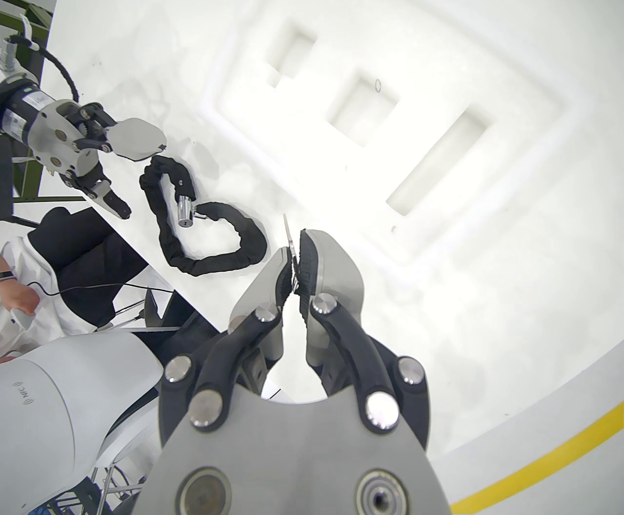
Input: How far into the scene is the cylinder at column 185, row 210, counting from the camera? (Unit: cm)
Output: 31.5 centimetres.
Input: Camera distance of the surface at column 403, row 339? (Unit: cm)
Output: 27.4 centimetres.
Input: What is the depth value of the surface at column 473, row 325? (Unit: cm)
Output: 23.9 centimetres.
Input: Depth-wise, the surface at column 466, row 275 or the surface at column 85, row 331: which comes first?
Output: The surface at column 466, row 275.
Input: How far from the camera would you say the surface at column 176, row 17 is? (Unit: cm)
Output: 29.5 centimetres.
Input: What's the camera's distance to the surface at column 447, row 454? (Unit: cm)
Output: 28.3 centimetres.
